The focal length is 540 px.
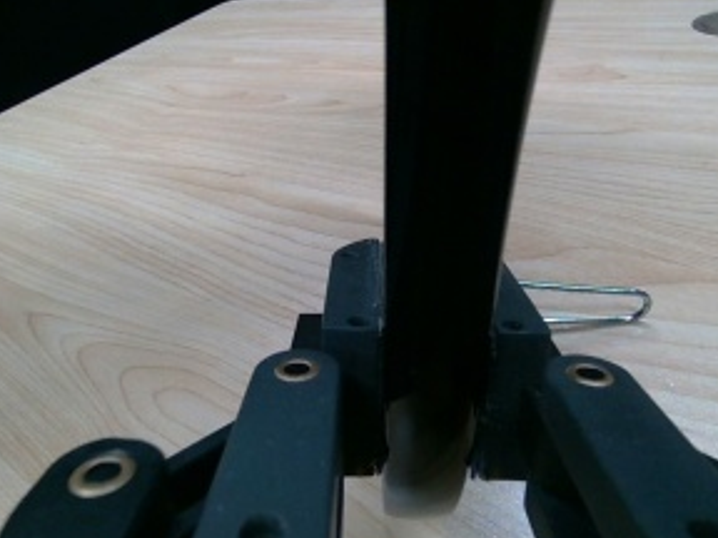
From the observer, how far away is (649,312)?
0.178 metres

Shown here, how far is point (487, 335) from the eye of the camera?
2.95 inches

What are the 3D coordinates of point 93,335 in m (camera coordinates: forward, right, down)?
(0.230, -0.112, 0.028)

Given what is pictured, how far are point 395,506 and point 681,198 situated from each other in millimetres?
190

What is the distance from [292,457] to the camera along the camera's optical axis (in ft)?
0.190

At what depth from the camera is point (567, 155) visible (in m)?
0.259

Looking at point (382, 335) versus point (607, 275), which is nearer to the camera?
point (382, 335)

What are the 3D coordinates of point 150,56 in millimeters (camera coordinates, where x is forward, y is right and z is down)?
(546, -209, -214)

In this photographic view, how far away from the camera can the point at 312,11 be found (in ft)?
1.802

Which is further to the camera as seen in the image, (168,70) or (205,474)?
(168,70)

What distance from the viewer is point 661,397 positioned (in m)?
0.155

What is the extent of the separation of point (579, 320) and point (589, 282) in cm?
1.9

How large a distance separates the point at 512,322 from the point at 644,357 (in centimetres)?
11.0

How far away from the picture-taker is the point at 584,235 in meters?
0.213

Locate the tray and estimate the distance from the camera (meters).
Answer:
(457,160), 0.059 meters

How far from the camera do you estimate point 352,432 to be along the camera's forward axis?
0.267 ft

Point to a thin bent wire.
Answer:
[644, 305]

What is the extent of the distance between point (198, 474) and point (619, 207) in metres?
0.206

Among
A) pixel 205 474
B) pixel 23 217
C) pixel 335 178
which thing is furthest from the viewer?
pixel 23 217
